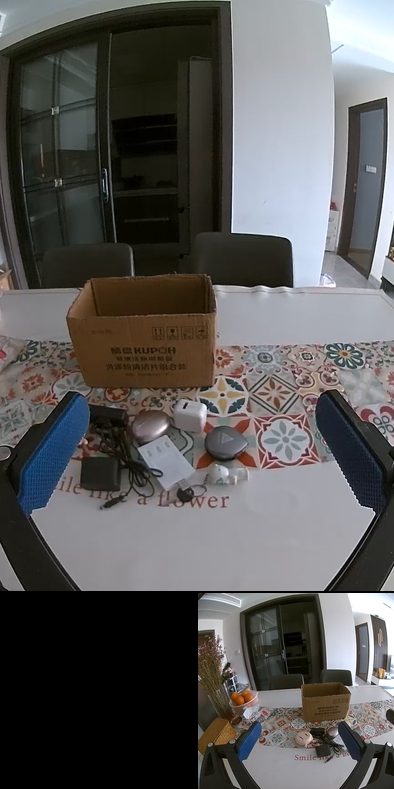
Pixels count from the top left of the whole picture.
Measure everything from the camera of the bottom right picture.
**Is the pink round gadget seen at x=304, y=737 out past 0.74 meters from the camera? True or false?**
false

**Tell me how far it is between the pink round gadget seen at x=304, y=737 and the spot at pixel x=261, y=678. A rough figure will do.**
About 1.8 meters apart.

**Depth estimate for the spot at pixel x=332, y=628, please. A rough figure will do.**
It's about 1.2 meters away.

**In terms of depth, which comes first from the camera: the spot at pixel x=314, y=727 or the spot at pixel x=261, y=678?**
The spot at pixel x=314, y=727 is nearer.

